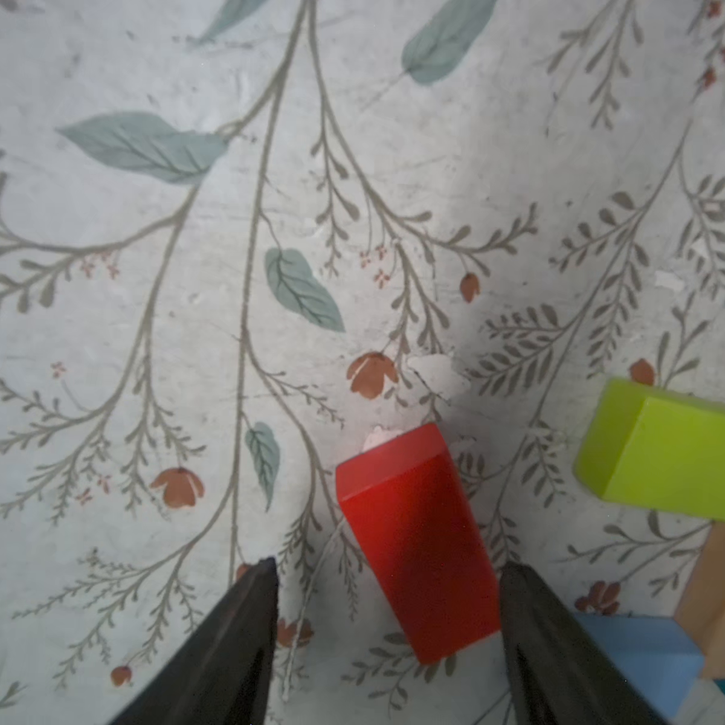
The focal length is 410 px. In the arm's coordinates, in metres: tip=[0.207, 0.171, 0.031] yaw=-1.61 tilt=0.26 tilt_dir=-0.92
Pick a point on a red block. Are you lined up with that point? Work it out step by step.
Red block: pixel (417, 539)
Where the gripper would land: (390, 556)
Gap right in the picture ~ 0.008 m
Gap up in the picture ~ 0.004 m
Picture right, in the arm's axes = (cos(yaw), sin(yaw)) = (cos(-1.61), sin(-1.61)) = (-0.039, -0.999)
Picture up, in the arm's axes = (-sin(yaw), cos(yaw)) = (0.999, -0.039)
Move = gap right * picture right + gap up * picture up = 0.008 * (-0.039, -0.999) + 0.004 * (0.999, -0.039) = (0.004, -0.008) m
Target = tip + move = (0.207, 0.171) + (0.004, -0.008) = (0.211, 0.163) m
Length of the move = sqrt(0.004**2 + (-0.008)**2) = 0.009 m
Lined up (within 0.02 m)? 0.009 < 0.02, so yes
